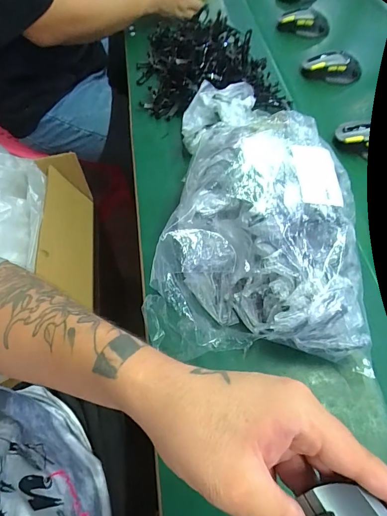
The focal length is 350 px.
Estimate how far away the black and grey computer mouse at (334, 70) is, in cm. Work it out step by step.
Opposite edges: (301, 65), (361, 72)
True size ~ 11.4 cm
Size in the image = sqrt((361 - 301)**2 + (72 - 65)**2) = 60 px
Depth = focal length * true size / size in the image = 350 * 11.4 / 60 = 66.5 cm
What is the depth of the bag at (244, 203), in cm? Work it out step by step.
Opposite edges: (242, 83), (242, 349)
True size ~ 31.0 cm
Size in the image = 349 - 83 = 266 px
Depth = focal length * true size / size in the image = 350 * 31.0 / 266 = 40.8 cm
